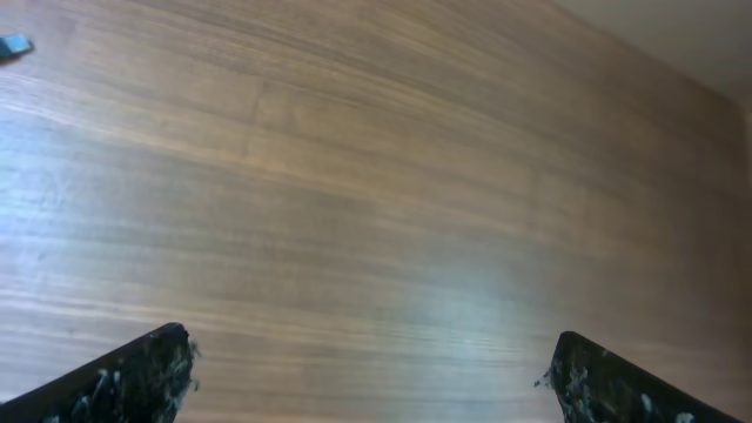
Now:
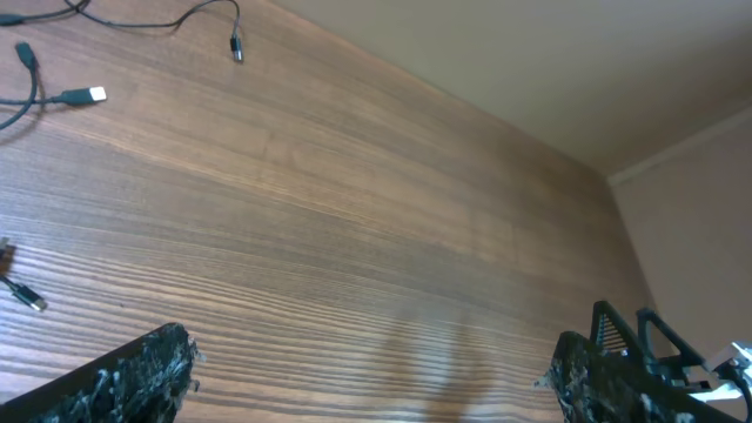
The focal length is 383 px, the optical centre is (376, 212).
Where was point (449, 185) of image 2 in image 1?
[510, 139]
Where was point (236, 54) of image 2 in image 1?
out of view
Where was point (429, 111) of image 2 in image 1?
[499, 25]
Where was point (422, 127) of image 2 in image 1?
[484, 52]
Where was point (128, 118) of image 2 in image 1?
[66, 75]
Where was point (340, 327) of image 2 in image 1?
[339, 340]
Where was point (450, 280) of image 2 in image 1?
[490, 272]
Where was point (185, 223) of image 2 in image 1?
[146, 222]
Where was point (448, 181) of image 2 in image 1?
[509, 134]
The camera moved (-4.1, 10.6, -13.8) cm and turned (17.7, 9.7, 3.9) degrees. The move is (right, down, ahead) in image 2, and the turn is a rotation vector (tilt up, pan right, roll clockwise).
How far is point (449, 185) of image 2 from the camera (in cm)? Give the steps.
In image 1: (510, 139)
Lens distortion: small
Without the rotation = (510, 139) rotated by (-17.7, -9.7, -3.9) degrees = (438, 253)
Parallax in y = 253 - 185 = 68 px
Pixels from centre = 253 - 212 = 41 px
Depth = (focal length * move down - pixels from centre * move ahead) / parallax = (383 * 10.6 - 41 * (-13.8)) / 68 = (4059.8 - (-565.8)) / 68 = 4625.6 / 68 = 68.0 cm
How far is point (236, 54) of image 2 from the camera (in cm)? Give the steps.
In image 1: out of view, so can't triangulate
Depth by eye: about 54.7 cm
